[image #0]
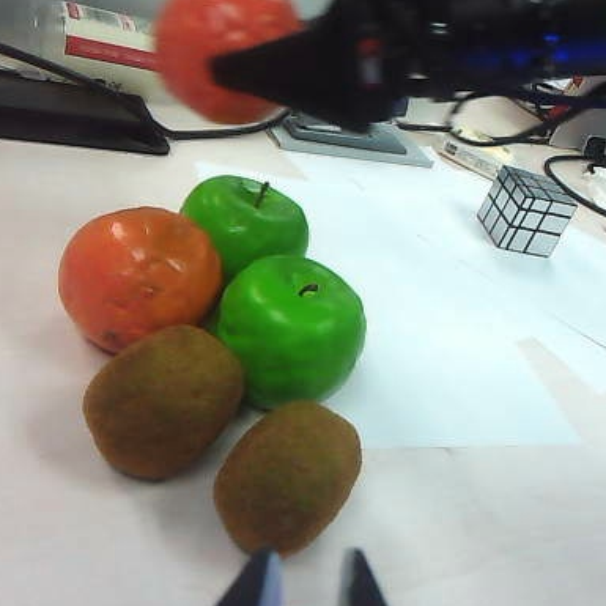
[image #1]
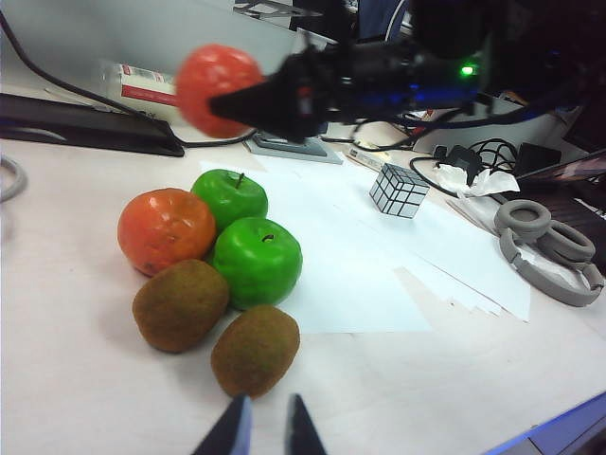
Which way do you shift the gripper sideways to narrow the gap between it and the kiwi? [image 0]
Left.
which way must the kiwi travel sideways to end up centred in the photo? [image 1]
Right.
